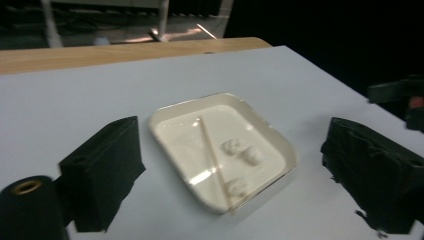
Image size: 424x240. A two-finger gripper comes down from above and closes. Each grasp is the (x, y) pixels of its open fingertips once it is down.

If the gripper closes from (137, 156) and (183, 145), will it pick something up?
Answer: Yes

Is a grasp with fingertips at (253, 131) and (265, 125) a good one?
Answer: Yes

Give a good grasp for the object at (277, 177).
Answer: [[197, 96], [211, 115]]

